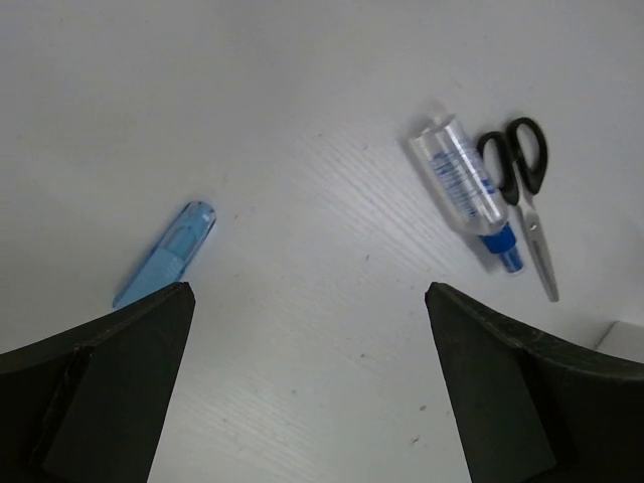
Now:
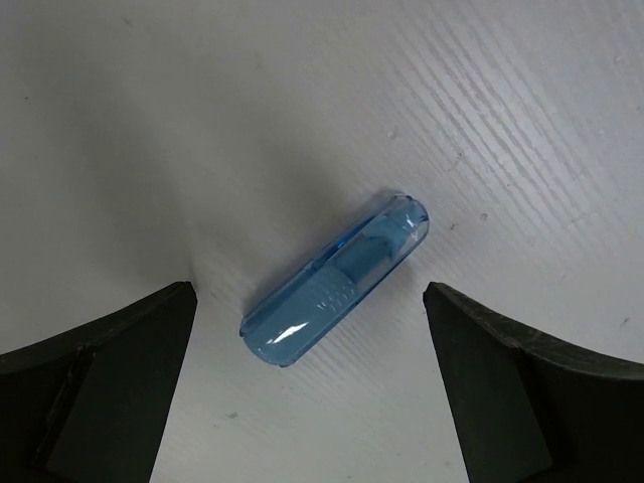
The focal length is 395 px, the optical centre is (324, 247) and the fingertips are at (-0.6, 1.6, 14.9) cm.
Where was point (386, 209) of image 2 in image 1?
[188, 210]
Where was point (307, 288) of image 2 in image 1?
[150, 265]
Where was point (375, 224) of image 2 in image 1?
[184, 220]
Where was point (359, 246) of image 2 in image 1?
[178, 234]
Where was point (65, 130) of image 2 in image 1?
out of view
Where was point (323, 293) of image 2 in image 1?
[161, 267]
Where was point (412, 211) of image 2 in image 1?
[204, 210]
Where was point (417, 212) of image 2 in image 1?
[207, 211]
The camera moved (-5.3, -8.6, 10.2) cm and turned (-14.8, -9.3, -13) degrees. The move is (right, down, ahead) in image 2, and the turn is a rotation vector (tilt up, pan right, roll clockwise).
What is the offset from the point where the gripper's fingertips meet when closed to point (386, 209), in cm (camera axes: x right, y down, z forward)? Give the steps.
Same point in image 1: (188, 210)
Lens distortion: small
Without the rotation = (188, 210) rotated by (14.8, 9.3, 13) degrees = (273, 82)
Shift in y = 82 - 209 = -127 px
Pixels from centre = 82 - 247 = -165 px
Depth = (focal length * move down - pixels from centre * move ahead) / shift = (395 * (-8.6) - (-165) * 10.2) / (-127) = (-3397 - (-1683)) / (-127) = -1714 / (-127) = 13.5 cm
Right of the camera = (x - centre x) * depth / focal length = (386 - 324) * 13.5 / 395 = 2.1 cm
Down from the camera = (y - centre y) * depth / focal length = (209 - 247) * 13.5 / 395 = -1.3 cm
Offset = (right, down, depth) - fingertips = (2.1, -1.3, 13.5) - (-0.6, 1.6, 14.9) = (2.7, -2.9, -1.4) cm
Is that point where the fingertips would close? no
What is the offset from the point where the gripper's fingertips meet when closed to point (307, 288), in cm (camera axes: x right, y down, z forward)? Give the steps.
Same point in image 1: (150, 265)
Lens distortion: small
Without the rotation = (150, 265) rotated by (14.8, 9.3, 13) degrees = (229, 132)
Shift in y = 132 - 288 = -156 px
Pixels from centre = 132 - 247 = -115 px
Depth = (focal length * move down - pixels from centre * move ahead) / shift = (395 * (-8.6) - (-115) * 10.2) / (-156) = (-3397 - (-1173)) / (-156) = -2224 / (-156) = 14.3 cm
Right of the camera = (x - centre x) * depth / focal length = (307 - 324) * 14.3 / 395 = -0.6 cm
Down from the camera = (y - centre y) * depth / focal length = (288 - 247) * 14.3 / 395 = 1.5 cm
Offset = (right, down, depth) - fingertips = (-0.6, 1.5, 14.3) - (-0.6, 1.6, 14.9) = (0.0, -0.1, -0.6) cm
Is that point where the fingertips would close? yes
